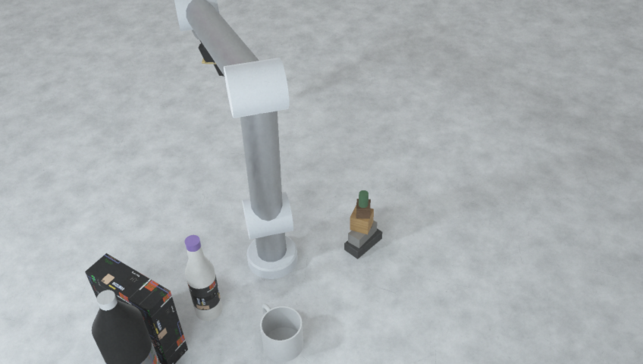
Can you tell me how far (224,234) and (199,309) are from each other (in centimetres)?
25.6

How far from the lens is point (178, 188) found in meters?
1.710

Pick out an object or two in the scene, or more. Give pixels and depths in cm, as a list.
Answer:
- bottle (121, 332): 109.0 cm
- cylinder (363, 199): 143.6 cm
- cube (361, 223): 148.0 cm

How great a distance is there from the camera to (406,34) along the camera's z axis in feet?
7.404

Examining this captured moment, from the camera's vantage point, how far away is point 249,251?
4.913 feet

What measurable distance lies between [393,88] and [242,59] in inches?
37.89

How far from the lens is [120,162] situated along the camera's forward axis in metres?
1.792

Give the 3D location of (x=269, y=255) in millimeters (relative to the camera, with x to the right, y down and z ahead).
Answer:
(-118, 167, 1456)

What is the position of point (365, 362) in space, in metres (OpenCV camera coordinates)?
(0.090, 0.372, 1.317)

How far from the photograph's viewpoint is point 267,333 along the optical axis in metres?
1.360

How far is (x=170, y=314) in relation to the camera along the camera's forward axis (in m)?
1.242

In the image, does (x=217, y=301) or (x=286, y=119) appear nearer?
(x=217, y=301)

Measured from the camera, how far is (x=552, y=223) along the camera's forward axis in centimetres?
158.7

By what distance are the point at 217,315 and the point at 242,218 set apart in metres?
0.301

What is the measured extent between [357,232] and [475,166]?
1.452 ft

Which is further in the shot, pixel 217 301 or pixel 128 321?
pixel 217 301

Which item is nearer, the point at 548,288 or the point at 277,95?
the point at 277,95

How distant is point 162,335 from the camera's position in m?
1.245
